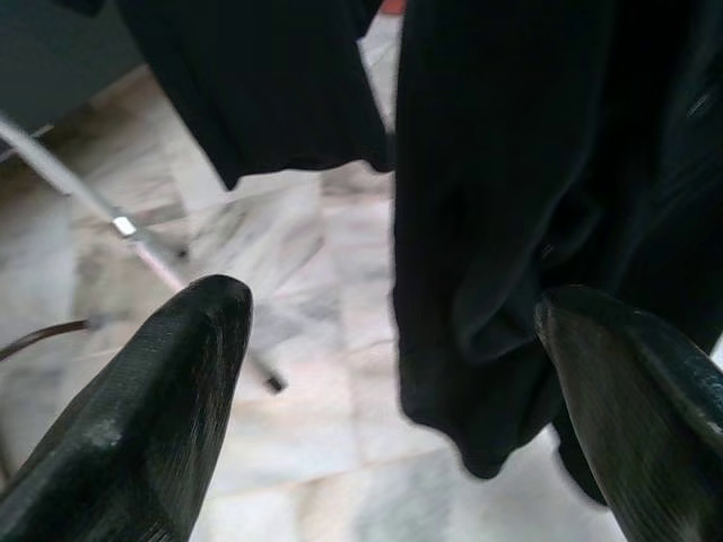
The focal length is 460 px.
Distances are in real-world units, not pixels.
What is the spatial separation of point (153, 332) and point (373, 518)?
2.360 ft

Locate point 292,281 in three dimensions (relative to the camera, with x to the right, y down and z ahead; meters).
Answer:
(-0.150, 0.021, 0.923)

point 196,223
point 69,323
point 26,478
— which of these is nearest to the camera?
point 26,478

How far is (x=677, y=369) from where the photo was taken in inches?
2.43

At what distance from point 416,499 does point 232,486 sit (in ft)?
0.996

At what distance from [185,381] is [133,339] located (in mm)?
11

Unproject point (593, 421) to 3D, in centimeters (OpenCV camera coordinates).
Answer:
(4.0, 2.6, 7.9)

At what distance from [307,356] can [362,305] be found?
13.8 cm

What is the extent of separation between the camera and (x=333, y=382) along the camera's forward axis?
0.800 m

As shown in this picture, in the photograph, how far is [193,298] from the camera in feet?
0.256

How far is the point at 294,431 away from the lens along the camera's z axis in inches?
30.31

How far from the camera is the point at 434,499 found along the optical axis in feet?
2.240

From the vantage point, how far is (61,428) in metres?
0.055

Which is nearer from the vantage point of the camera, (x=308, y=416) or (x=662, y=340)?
(x=662, y=340)

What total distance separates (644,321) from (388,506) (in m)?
0.711

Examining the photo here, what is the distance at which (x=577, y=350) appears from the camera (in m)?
0.084

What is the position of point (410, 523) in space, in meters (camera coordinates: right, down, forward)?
(0.067, 0.375, 0.674)

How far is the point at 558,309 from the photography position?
0.293 ft

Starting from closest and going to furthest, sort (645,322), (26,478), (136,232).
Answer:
(26,478) → (645,322) → (136,232)

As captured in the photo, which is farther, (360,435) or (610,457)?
(360,435)

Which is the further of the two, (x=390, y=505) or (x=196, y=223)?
(x=196, y=223)

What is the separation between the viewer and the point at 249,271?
3.157 feet

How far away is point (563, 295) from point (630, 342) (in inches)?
0.91
